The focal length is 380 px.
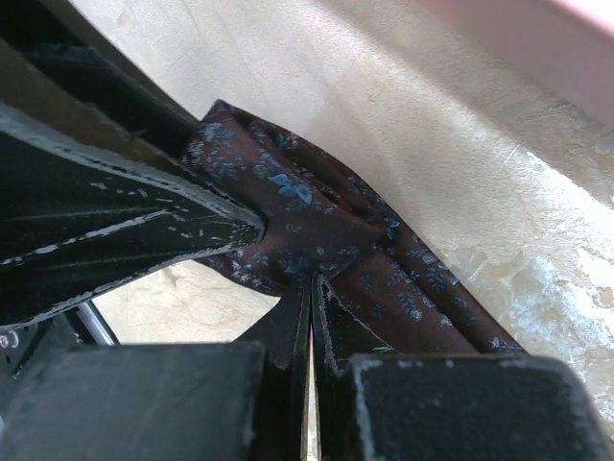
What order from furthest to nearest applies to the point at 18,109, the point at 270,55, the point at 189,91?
1. the point at 189,91
2. the point at 270,55
3. the point at 18,109

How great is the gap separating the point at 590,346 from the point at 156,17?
0.833 ft

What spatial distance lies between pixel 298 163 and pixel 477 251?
0.076 meters

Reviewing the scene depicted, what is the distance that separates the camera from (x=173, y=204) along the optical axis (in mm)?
102

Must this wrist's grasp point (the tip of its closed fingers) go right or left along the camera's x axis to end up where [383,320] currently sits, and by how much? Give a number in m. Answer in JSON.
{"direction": "right", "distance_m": 0.028}

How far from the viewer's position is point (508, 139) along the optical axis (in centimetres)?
13.7

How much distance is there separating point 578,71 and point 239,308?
17.5 cm

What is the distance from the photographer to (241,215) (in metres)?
0.116

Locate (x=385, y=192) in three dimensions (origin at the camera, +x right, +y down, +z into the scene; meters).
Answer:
(0.030, -0.018, 0.159)

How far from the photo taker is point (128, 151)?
8.3 cm

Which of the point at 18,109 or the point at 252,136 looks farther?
the point at 252,136

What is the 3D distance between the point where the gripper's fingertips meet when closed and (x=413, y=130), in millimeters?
73

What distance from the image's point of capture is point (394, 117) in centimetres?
15.5

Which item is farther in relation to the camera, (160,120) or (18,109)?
(160,120)

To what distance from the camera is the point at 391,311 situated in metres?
0.147

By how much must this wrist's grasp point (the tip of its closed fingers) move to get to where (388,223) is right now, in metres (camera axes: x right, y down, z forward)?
(0.031, -0.023, 0.005)

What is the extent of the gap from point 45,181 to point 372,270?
10.8 cm

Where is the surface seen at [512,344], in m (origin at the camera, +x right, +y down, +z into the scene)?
(0.074, 0.040, 0.140)

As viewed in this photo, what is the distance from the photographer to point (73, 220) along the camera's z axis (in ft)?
0.302

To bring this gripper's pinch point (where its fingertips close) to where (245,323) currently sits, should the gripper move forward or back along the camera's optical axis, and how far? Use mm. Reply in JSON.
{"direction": "forward", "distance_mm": 49}

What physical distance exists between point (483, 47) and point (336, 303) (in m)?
0.109

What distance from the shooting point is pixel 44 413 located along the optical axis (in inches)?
1.18

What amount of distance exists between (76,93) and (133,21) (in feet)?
0.494

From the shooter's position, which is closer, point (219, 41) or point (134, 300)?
point (219, 41)

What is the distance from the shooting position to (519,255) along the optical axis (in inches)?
5.49

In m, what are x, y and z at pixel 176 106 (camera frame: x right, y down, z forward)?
(-0.042, -0.040, 0.114)

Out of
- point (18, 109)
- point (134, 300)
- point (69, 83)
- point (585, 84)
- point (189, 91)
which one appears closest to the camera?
point (18, 109)
